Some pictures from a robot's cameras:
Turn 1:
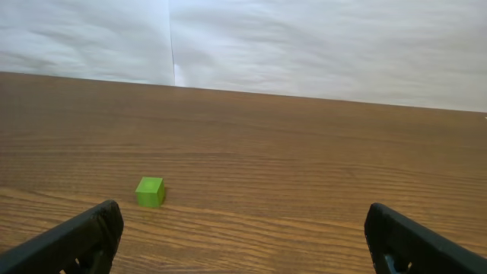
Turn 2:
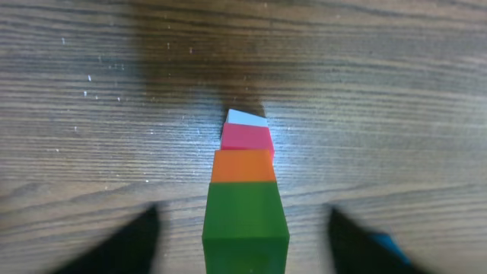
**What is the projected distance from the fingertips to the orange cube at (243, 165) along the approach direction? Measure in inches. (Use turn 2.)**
0.6

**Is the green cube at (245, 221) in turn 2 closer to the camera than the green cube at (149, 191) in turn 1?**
Yep

